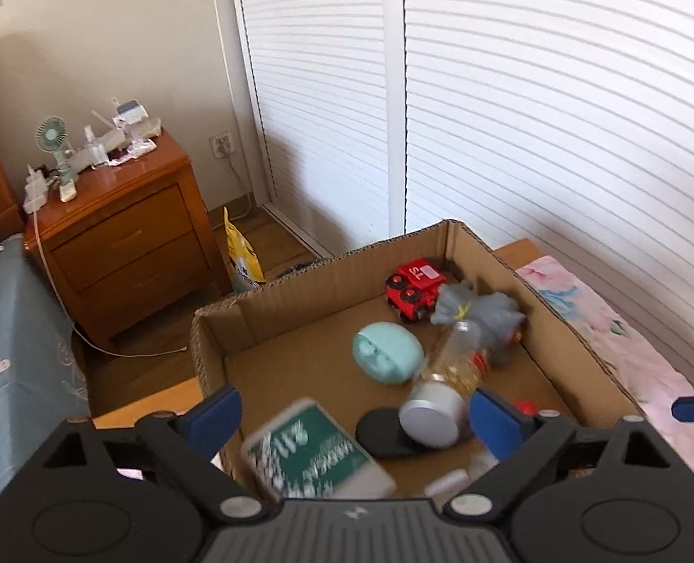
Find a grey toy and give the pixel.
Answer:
(486, 314)

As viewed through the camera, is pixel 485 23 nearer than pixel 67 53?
Yes

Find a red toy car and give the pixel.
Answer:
(415, 287)

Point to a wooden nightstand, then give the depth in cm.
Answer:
[123, 230], 86.2 cm

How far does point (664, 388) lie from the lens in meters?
0.27

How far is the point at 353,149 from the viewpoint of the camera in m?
0.88

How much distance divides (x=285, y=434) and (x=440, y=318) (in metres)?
0.16

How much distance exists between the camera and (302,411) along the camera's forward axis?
23.9 cm

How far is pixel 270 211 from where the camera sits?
150.0cm

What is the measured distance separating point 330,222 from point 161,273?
52.3 centimetres

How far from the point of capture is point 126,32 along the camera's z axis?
873 mm

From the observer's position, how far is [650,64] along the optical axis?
26.9 cm

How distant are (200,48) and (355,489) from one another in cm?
133.0

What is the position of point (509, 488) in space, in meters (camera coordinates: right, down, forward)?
(0.030, 0.038, 0.061)

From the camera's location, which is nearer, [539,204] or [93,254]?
[539,204]

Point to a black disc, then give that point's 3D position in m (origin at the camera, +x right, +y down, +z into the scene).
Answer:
(382, 432), at (0.024, 0.104, 0.255)

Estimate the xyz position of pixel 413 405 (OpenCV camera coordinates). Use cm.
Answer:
(4.0, 7.5, 22.5)

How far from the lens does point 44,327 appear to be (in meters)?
0.68

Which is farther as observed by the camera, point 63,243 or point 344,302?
point 63,243

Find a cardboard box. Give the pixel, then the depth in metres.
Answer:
[575, 337], 0.243 metres

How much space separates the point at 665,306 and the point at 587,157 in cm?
21.9

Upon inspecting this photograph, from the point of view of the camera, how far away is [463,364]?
24.5 cm

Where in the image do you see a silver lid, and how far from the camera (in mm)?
(439, 398), 222 mm
